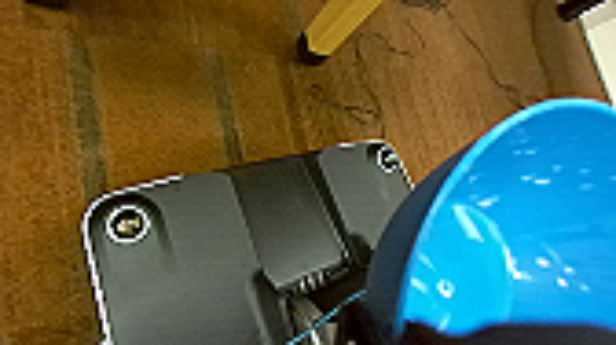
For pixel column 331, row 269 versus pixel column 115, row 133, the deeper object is pixel column 115, row 133.
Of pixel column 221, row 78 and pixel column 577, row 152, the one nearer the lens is pixel column 577, row 152.
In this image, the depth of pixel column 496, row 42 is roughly 150.2 cm.
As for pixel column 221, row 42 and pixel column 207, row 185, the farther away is pixel column 221, row 42.
